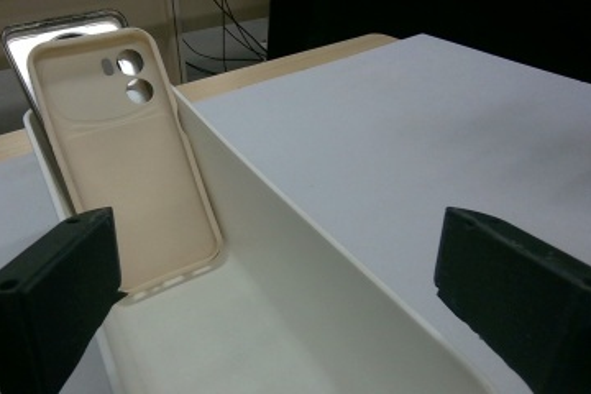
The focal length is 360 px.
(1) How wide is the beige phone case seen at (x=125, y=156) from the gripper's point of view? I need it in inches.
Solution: 3.3 in
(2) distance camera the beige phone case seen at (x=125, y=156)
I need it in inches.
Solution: 9.4 in
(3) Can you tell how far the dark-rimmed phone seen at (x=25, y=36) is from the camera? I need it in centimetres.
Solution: 21.9 cm
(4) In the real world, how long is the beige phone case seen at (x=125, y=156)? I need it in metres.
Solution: 0.168 m
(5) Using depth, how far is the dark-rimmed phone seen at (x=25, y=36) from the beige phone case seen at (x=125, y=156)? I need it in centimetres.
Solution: 9.3 cm
